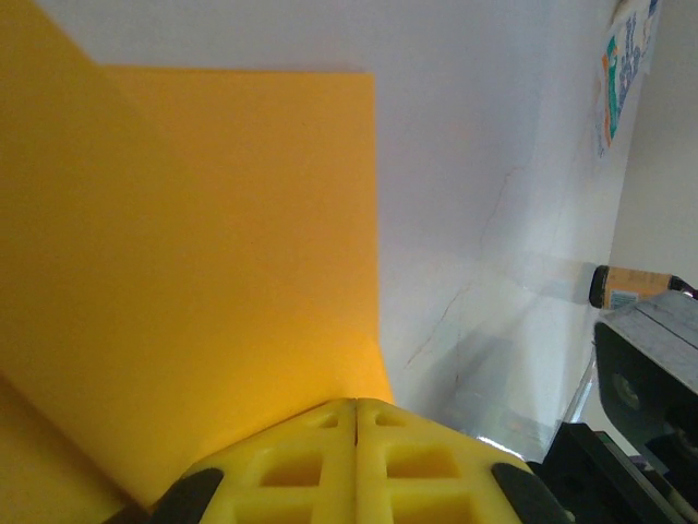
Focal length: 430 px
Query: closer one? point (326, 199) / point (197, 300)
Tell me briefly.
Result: I'd say point (197, 300).
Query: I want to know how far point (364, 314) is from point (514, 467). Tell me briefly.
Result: About 2 in apart.
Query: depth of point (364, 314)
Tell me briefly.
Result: It's about 4 in away.
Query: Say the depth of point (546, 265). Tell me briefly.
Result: Estimated at 10 in.
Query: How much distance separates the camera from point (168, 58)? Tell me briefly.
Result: I'd say 2 in.
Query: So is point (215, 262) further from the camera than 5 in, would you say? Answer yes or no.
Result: no
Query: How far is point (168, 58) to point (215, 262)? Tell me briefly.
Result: Roughly 1 in in a straight line.
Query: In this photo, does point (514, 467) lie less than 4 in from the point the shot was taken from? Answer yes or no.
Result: yes
